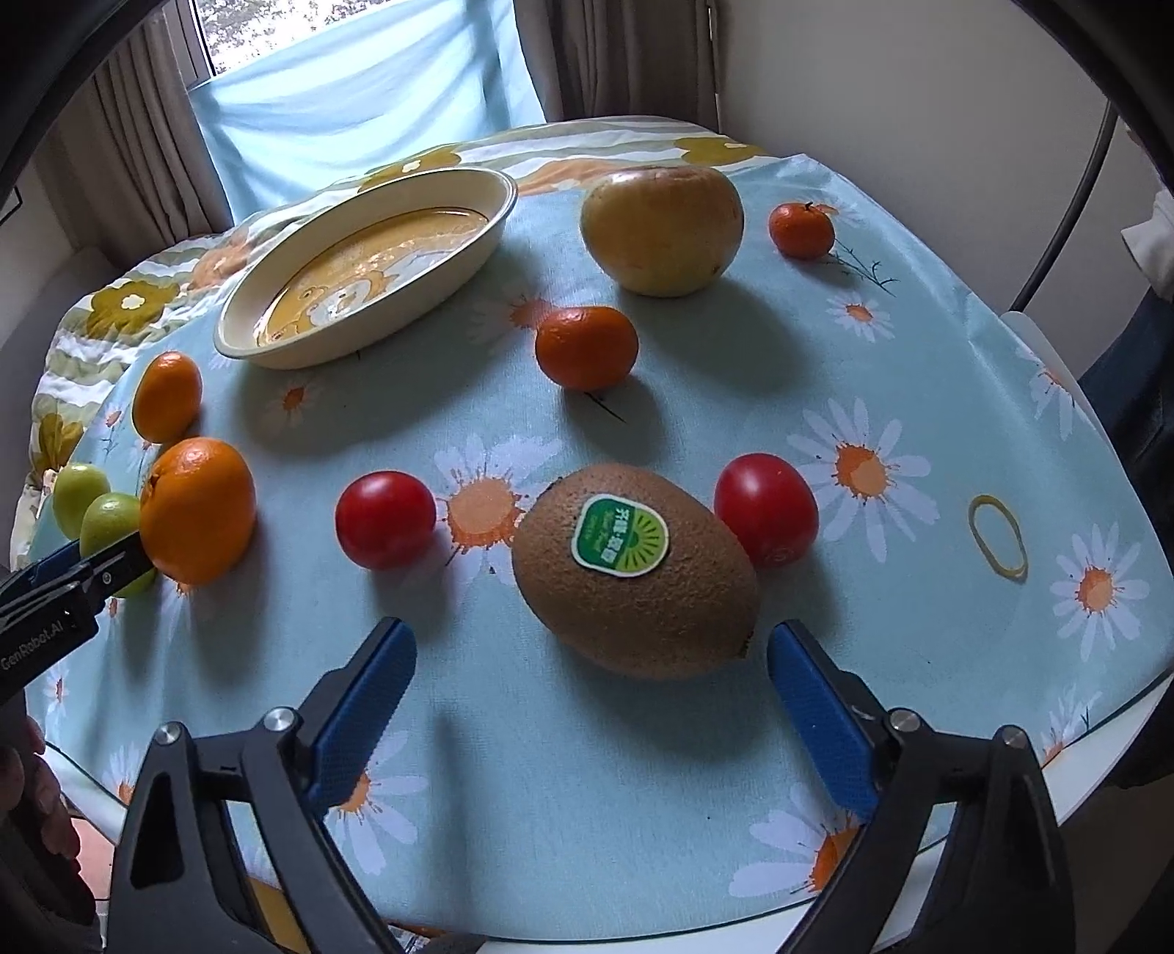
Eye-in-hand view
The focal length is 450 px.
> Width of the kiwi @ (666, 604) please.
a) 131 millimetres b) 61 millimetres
b
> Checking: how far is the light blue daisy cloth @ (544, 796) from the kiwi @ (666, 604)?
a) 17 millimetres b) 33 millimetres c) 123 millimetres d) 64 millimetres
d
